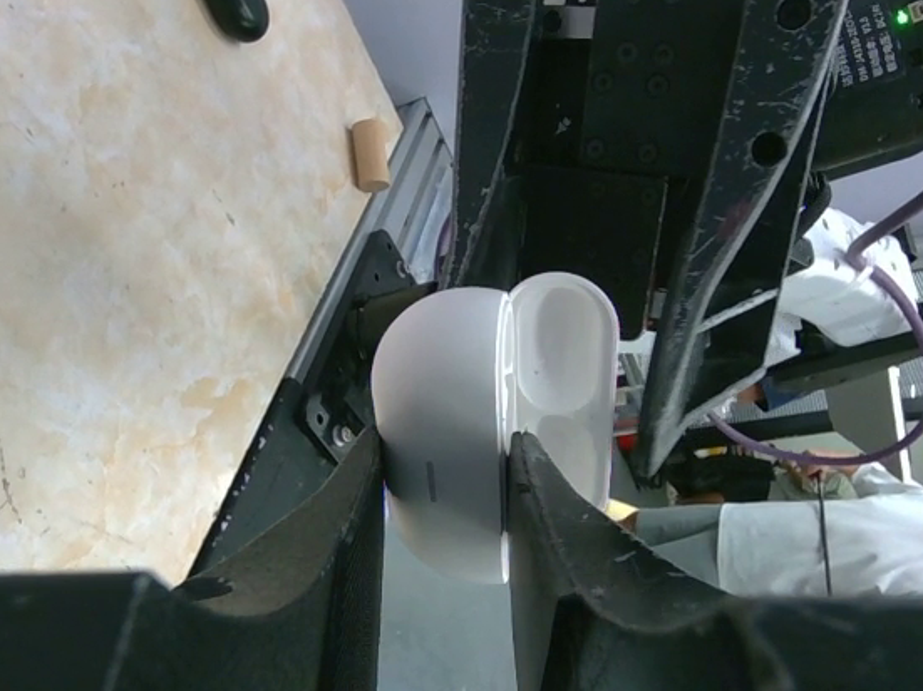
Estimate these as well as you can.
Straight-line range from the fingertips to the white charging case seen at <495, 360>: three centimetres.
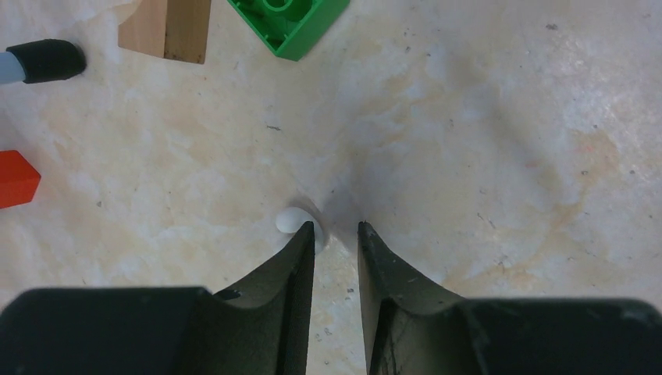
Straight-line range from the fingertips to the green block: nine centimetres.
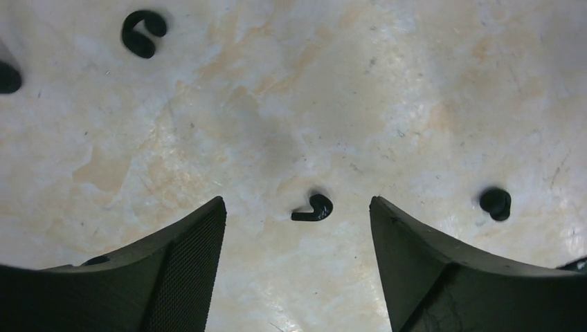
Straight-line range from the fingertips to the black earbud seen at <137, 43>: thirteen centimetres.
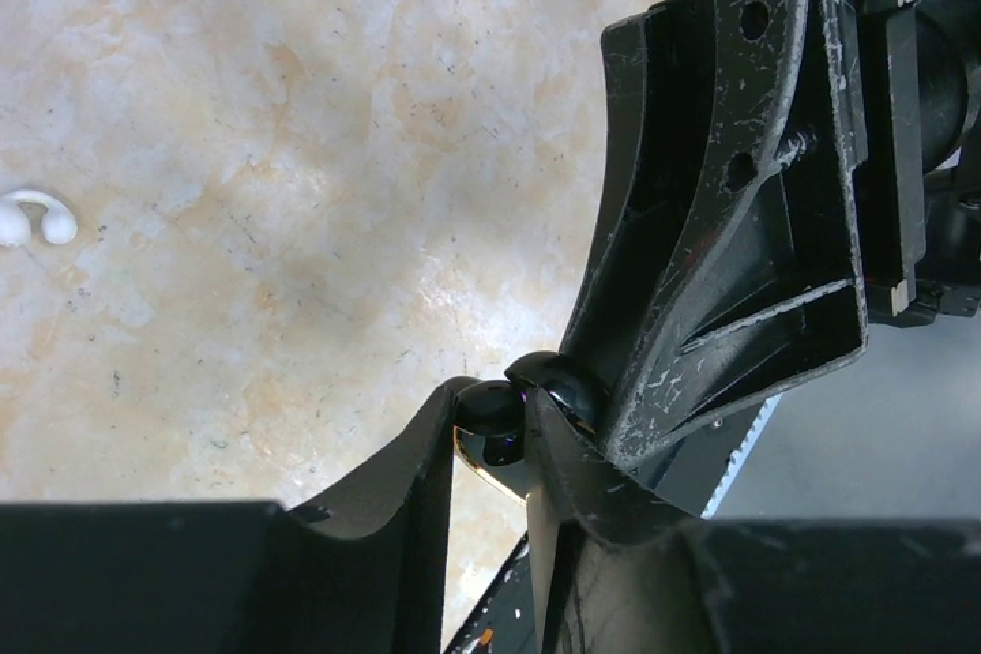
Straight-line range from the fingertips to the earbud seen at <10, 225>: twenty-one centimetres.
